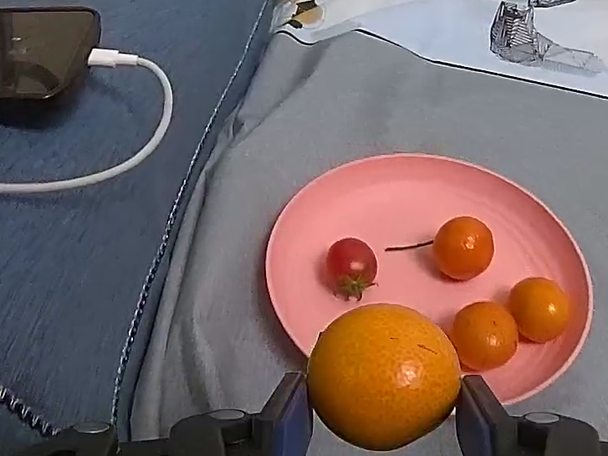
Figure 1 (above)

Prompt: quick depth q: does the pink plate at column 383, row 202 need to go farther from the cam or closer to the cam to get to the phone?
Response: closer

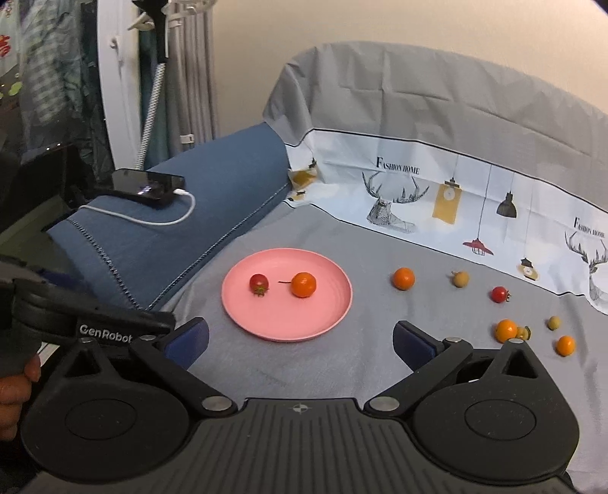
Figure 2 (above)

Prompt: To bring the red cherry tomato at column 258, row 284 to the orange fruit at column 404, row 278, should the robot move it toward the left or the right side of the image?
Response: right

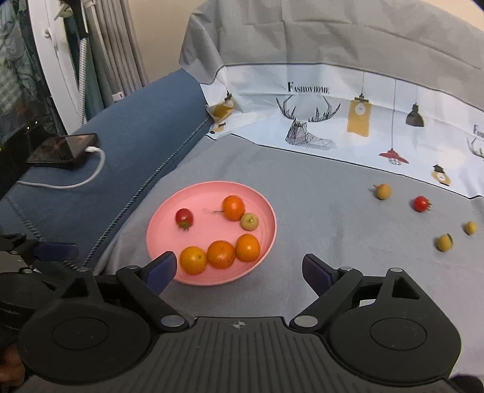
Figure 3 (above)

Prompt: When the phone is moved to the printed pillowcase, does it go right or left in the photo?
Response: right

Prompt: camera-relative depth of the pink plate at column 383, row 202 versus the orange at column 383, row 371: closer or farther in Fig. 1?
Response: farther

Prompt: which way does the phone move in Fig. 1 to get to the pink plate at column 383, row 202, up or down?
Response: down

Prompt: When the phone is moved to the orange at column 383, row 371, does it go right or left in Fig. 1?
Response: right

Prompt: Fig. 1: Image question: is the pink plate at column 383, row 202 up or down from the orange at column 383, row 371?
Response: up

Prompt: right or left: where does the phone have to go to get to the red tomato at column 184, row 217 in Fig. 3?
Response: right

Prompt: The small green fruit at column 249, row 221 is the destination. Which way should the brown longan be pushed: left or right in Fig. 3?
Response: left

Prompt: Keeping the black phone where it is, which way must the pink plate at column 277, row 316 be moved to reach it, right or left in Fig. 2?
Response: left

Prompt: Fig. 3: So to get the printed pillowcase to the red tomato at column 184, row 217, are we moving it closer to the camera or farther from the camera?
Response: closer

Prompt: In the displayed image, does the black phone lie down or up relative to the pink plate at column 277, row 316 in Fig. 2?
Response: up

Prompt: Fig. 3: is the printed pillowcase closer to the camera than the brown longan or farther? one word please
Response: farther

